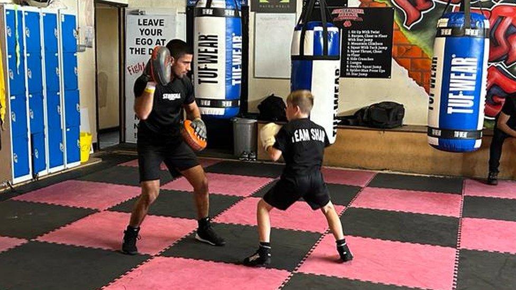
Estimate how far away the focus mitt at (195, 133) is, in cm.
400.4
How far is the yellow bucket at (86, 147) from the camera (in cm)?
729.7
